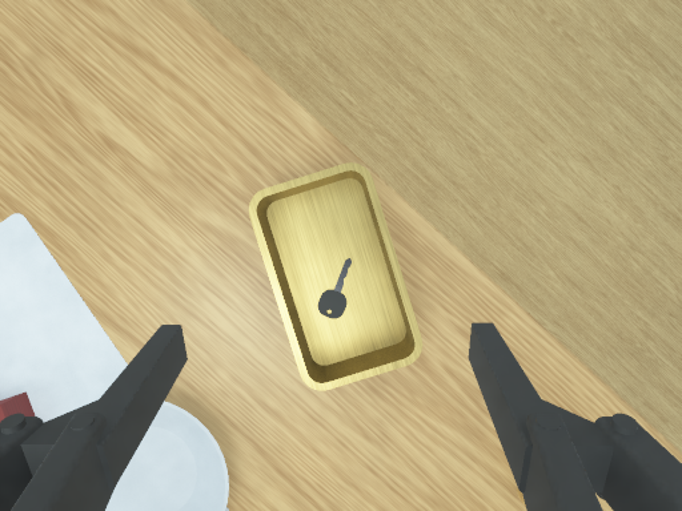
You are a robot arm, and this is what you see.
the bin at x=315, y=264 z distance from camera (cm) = 39.6
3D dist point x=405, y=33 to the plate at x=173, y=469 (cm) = 115.0
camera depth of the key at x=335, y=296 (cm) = 39.4
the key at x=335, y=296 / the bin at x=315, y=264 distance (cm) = 3.2
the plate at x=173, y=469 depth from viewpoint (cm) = 40.3
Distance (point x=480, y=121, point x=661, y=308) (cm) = 69.2
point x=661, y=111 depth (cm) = 121.6
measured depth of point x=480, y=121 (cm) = 121.8
